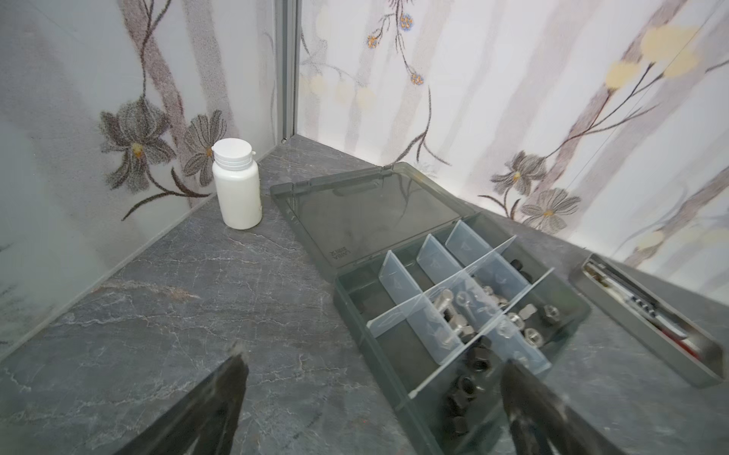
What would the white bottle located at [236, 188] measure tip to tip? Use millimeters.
Around 112 millimetres.
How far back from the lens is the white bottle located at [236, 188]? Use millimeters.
Around 303 millimetres.
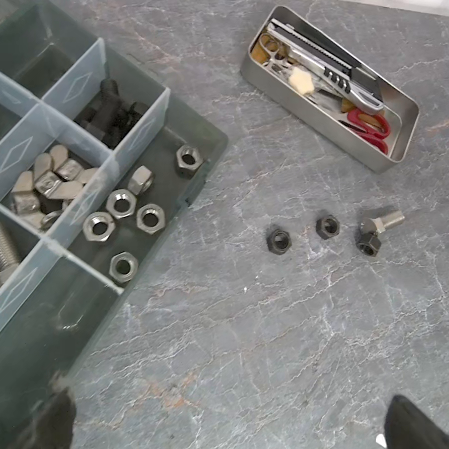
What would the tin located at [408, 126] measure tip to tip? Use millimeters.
Around 207 millimetres.
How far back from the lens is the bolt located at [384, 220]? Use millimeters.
Around 347 millimetres.
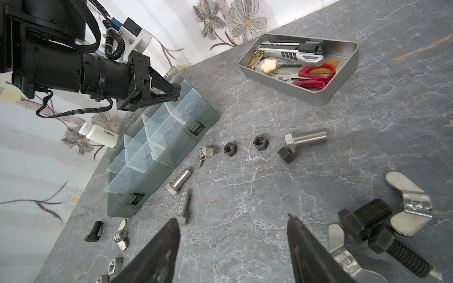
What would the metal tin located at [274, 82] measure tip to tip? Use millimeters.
Around 209 millimetres.
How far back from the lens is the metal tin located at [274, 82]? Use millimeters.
Around 277 millimetres.
